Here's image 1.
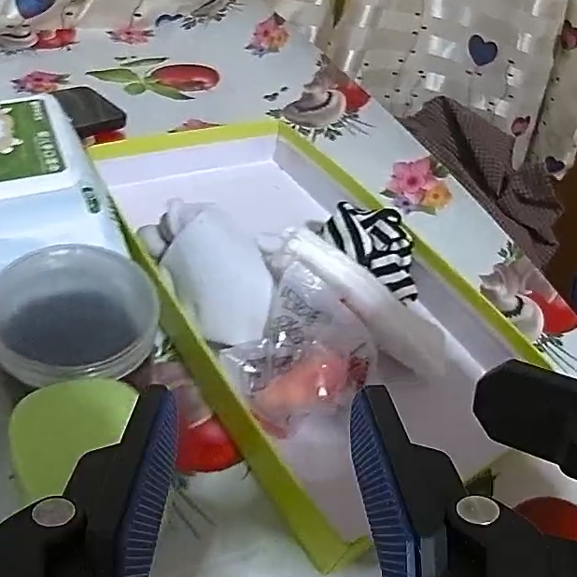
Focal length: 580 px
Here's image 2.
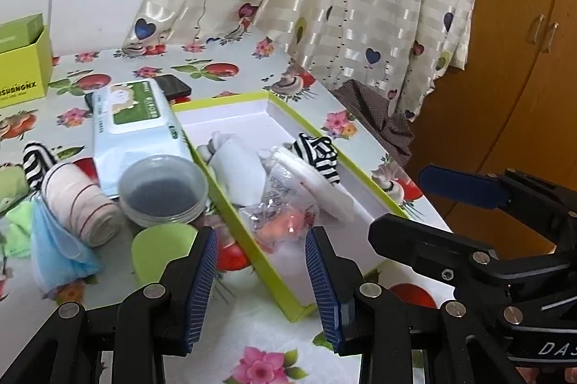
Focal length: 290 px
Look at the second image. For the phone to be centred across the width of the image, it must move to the right.
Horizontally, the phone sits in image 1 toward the left.
